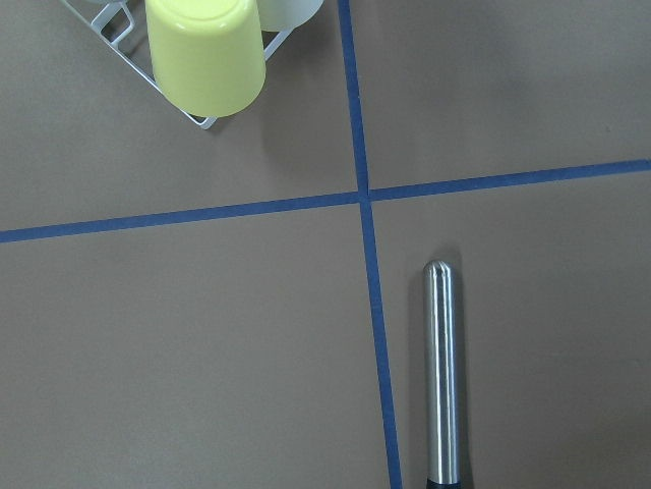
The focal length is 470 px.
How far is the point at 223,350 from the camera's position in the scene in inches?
15.81

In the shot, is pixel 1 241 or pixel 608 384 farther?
pixel 1 241

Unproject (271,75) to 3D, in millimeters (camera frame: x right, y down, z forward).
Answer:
(-47, -146, 404)

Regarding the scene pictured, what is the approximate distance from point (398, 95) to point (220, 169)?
163 millimetres

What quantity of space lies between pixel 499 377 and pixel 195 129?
32.9 centimetres

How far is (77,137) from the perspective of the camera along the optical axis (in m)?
0.411

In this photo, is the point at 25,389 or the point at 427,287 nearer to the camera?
the point at 427,287

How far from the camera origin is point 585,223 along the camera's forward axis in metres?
0.389

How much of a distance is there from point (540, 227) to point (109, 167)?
1.210ft

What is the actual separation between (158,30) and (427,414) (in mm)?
332

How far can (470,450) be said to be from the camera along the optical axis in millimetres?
390

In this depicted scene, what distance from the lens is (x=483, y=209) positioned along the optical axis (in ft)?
1.290

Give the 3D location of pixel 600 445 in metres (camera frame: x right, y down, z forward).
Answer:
(0.225, 0.162, 0.385)

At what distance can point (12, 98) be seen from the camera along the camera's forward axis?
16.32 inches

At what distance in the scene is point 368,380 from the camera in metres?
0.395

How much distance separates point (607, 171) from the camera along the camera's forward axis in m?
0.389

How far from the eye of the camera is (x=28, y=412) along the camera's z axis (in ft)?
1.342

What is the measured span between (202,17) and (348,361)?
0.901 ft

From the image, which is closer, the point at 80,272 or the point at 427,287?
the point at 427,287

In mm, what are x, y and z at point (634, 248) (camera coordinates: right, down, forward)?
(253, 1, 387)

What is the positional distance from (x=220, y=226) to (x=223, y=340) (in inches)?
3.82
